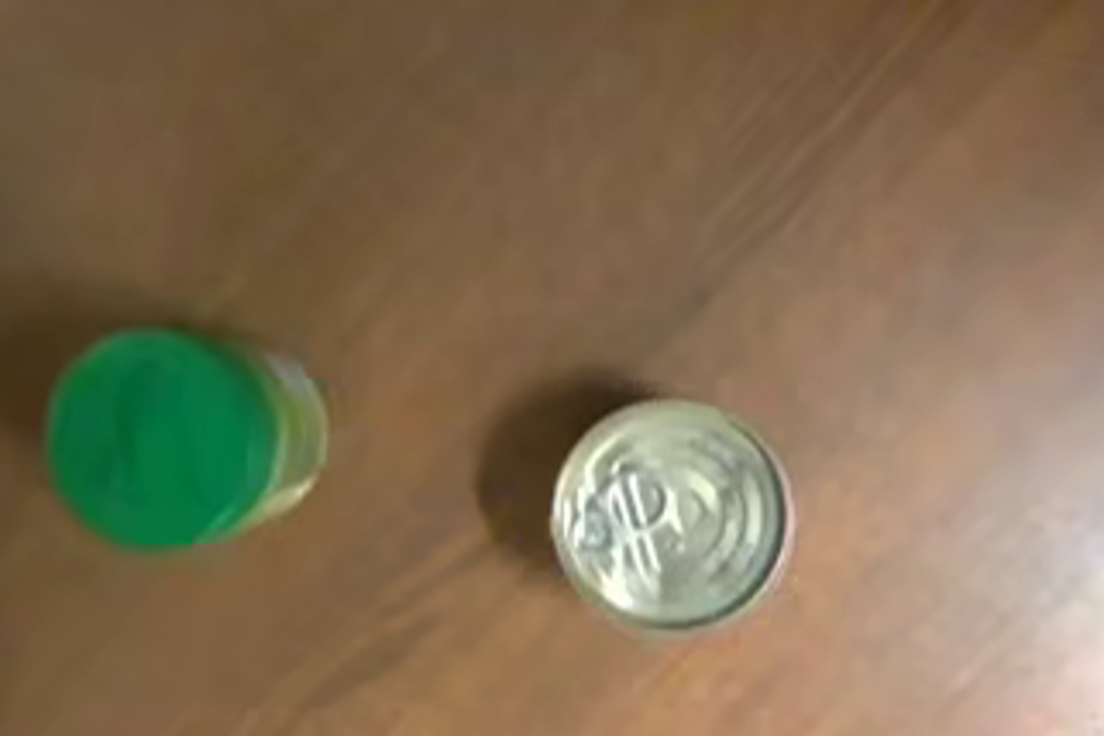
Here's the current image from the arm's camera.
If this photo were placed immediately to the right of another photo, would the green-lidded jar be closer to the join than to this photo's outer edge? yes
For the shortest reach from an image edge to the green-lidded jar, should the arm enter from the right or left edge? left
